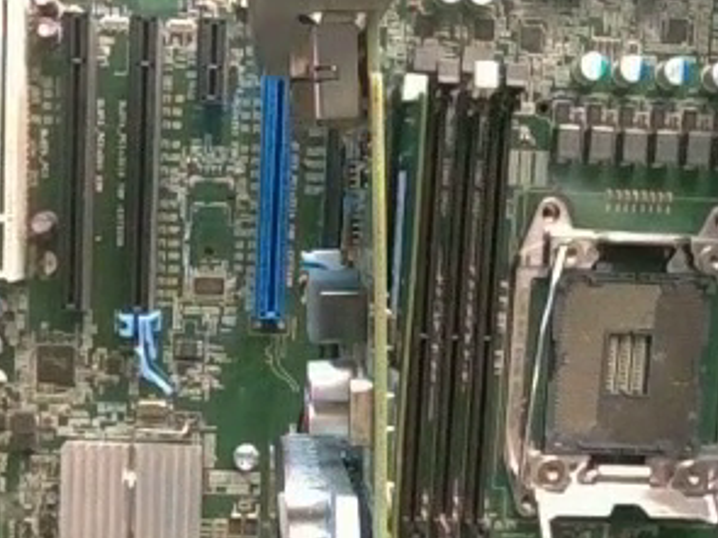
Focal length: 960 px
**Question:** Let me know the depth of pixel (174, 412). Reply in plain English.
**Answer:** Roughly 301 millimeters.

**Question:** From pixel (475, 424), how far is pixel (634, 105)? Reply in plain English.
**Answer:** Around 112 millimeters, point to point.

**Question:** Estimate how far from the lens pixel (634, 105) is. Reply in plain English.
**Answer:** Maybe 311 millimeters.

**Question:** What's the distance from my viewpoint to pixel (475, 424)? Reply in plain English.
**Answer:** It's roughly 309 millimeters from the lens.

